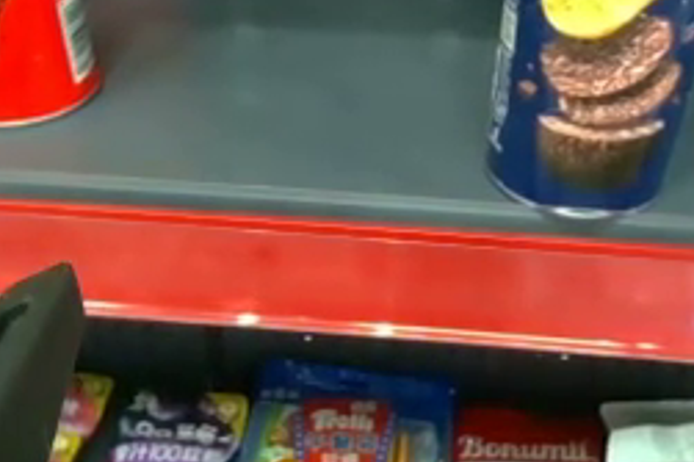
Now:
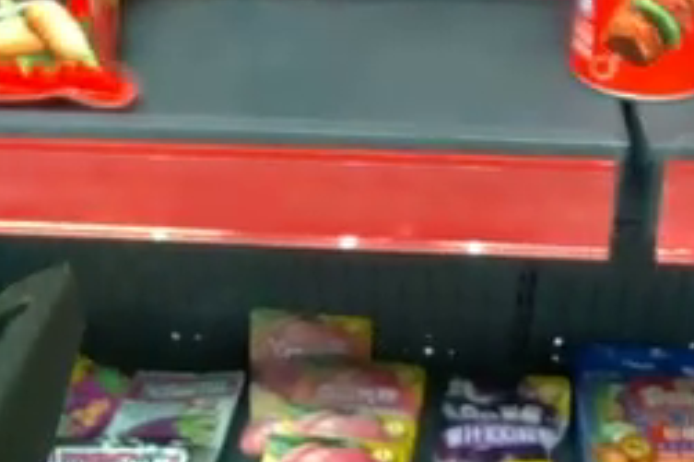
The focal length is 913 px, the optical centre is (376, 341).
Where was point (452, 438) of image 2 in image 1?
[118, 456]
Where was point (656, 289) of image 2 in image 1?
hidden
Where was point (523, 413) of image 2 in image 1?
[198, 432]
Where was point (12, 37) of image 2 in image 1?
out of view
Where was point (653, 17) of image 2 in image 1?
out of view
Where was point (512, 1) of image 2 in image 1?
out of view
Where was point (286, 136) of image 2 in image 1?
out of view
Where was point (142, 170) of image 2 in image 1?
out of view
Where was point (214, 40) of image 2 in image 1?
out of view
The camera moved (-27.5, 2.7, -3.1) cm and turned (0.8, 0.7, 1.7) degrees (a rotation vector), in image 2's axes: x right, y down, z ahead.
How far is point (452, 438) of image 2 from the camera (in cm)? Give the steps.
Same point in image 1: (118, 456)
Lens distortion: small
Without the rotation = (118, 456) rotated by (-0.8, -0.7, -1.7) degrees = (109, 477)
Disparity in x = 109 - 452 = -343 px
Pixels from centre = 109 - 376 = -267 px
Depth = (focal length × move right - pixels from centre × move ahead) / disparity = (913 × (-27.5) - (-267) × (-3.1)) / (-343) = (-25107.5 - 827.7) / (-343) = -25935.2 / (-343) = 75.6 cm
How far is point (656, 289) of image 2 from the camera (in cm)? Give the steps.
Same point in image 1: hidden, so can't triangulate
Depth ≈ 76.7 cm
